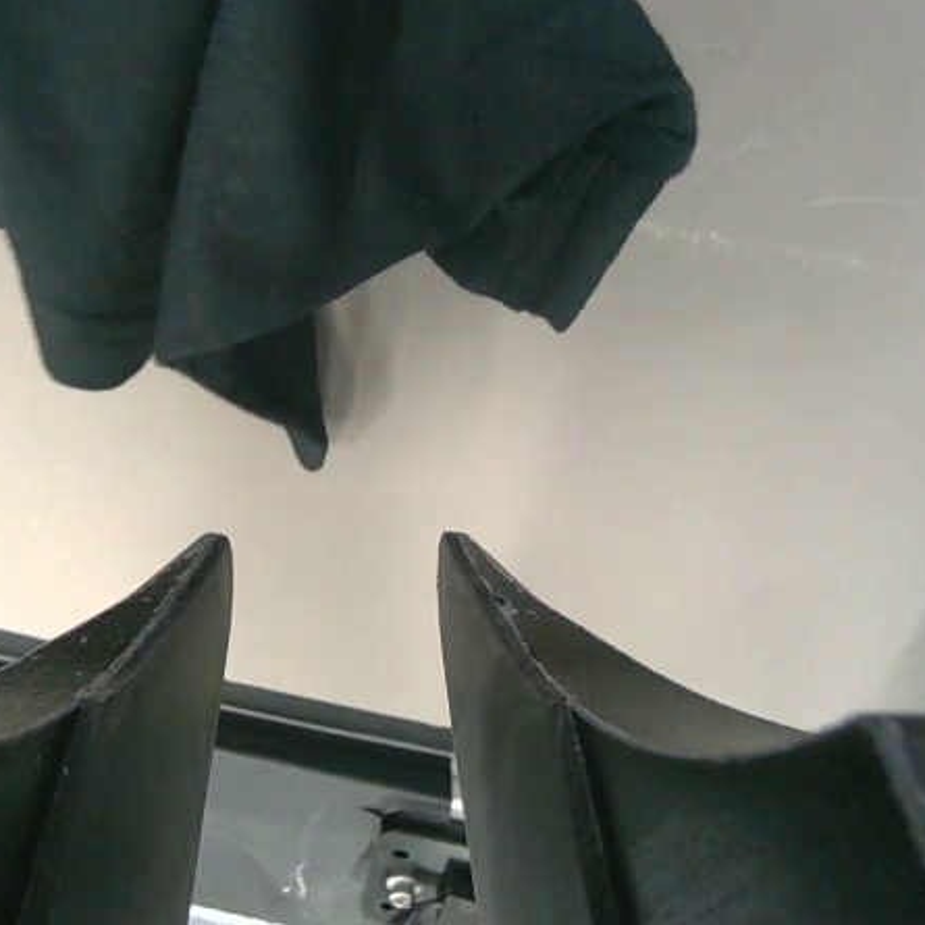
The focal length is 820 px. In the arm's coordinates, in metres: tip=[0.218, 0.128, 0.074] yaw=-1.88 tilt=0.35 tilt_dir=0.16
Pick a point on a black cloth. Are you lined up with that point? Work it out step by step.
Black cloth: at (208, 123)
Where the gripper would land: (380, 374)
Gap right in the picture: about -0.022 m
Gap up in the picture: about 0.070 m
Picture right, in the arm's axes = (cos(yaw), sin(yaw)) = (cos(-1.88), sin(-1.88)) = (-0.304, -0.953)
Picture up, in the arm's axes = (-sin(yaw), cos(yaw)) = (0.953, -0.304)
Move = gap right * picture right + gap up * picture up = -0.022 * (-0.304, -0.953) + 0.070 * (0.953, -0.304) = (0.073, 0.000) m
Goal = tip + move = (0.218, 0.128) + (0.073, 0.000) = (0.291, 0.128) m
Length of the move = sqrt(0.073^2 + 0.000^2) = 0.073 m
Lined up (within 0.02 m)? 0.073 >= 0.02, so no
